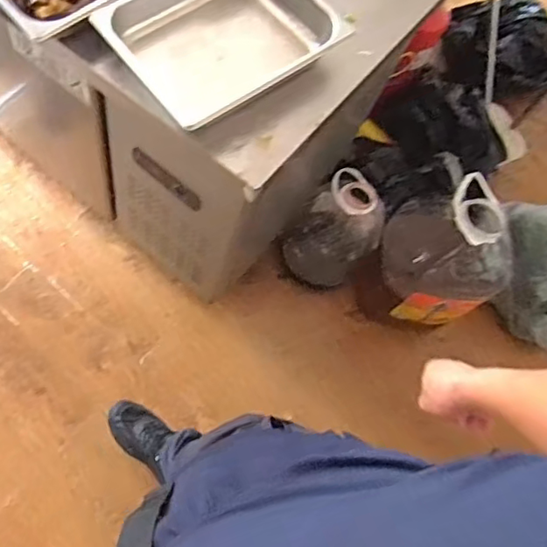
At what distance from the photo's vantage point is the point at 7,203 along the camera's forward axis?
4.948 feet

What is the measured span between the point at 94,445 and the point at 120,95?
89.8cm

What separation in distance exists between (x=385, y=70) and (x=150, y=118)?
73.8 cm

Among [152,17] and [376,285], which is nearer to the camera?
[152,17]

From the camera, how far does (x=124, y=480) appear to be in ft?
4.540

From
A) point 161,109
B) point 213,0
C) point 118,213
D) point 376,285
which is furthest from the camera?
point 376,285

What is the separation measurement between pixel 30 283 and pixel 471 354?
3.933 feet

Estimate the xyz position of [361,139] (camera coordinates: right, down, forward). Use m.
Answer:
(0.241, -0.391, 1.727)

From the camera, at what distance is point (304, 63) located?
3.085ft

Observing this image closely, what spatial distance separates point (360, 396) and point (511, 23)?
3.929 ft

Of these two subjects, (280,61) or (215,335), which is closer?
(280,61)

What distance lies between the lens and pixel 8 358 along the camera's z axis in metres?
1.432

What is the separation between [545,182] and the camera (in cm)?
187.3

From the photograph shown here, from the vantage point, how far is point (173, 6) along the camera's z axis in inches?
36.41

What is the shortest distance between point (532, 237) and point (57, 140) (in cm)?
127.8

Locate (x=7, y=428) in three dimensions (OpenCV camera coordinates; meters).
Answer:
(-0.671, 0.393, 1.372)

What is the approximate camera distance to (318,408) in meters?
1.631

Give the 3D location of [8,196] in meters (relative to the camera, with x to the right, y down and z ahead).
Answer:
(-0.750, -0.217, 1.507)

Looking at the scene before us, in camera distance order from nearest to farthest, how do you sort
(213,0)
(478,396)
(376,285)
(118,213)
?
(478,396), (213,0), (118,213), (376,285)

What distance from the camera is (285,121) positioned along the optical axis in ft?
2.984

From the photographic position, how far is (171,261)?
1.362 meters

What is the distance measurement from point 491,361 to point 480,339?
64 mm

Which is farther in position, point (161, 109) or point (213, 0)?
point (213, 0)
